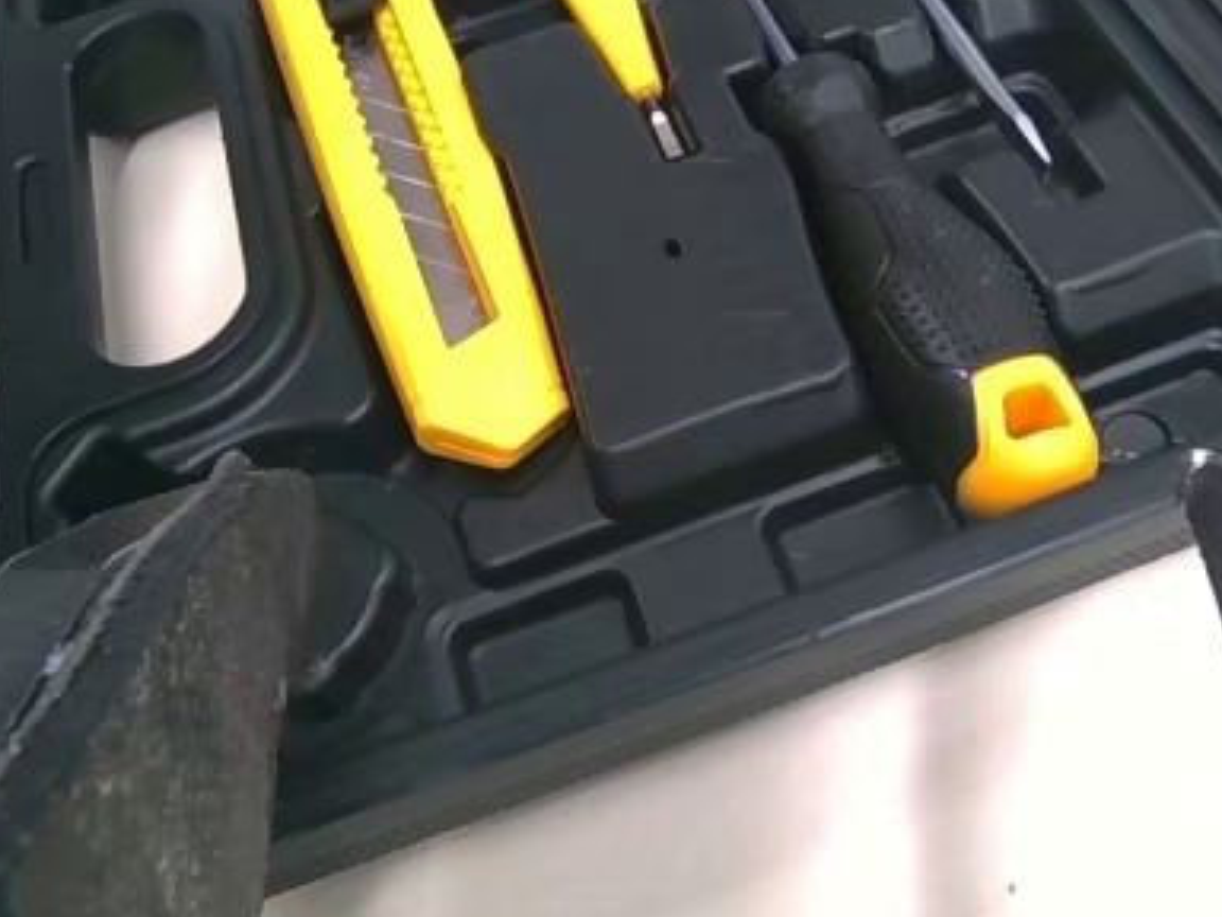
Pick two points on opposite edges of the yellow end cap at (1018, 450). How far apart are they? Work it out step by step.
True size ≈ 1.8 cm
Edges: (980, 373), (1044, 501)
Apparent size = sqrt((1044 - 980)^2 + (501 - 373)^2) = 143 px
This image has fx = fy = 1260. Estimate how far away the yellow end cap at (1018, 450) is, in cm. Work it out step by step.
Depth = focal length * true size / apparent size = 1260 * 1.8 / 143 = 15.9 cm
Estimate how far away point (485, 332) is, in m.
0.178
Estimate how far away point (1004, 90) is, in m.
0.192
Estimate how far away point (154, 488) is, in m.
0.178
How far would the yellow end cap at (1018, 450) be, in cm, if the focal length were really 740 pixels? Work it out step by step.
Depth = focal length * true size / apparent size = 740 * 1.8 / 143 = 9.3 cm
